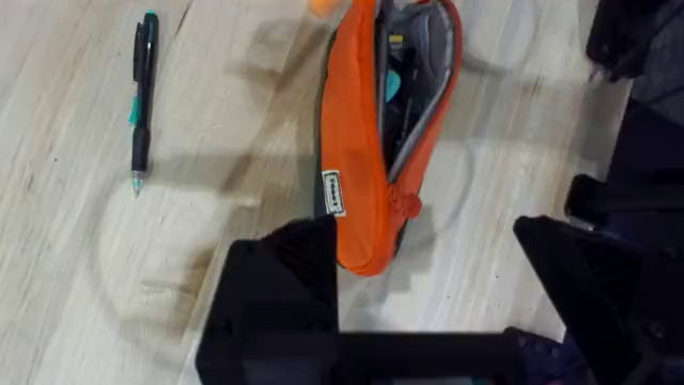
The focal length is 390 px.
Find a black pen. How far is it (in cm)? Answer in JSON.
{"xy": [148, 28], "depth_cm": 31.1}
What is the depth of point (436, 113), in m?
0.279
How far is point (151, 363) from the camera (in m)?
0.314
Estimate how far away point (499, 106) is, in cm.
39.3
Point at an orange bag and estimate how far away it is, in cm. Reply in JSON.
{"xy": [395, 44], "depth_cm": 35.2}
